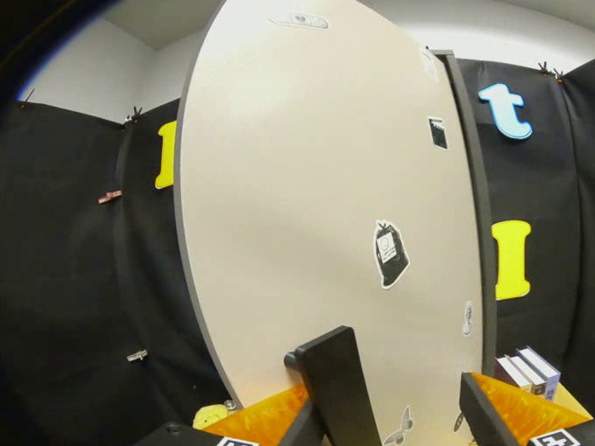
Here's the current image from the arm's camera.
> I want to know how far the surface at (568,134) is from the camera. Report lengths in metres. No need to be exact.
0.65
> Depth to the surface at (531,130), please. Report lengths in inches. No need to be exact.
28
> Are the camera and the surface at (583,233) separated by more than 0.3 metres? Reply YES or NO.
YES
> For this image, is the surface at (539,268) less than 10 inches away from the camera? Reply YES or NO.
NO
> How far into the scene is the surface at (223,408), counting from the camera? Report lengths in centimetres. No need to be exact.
62
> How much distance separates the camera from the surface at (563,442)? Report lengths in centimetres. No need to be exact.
3
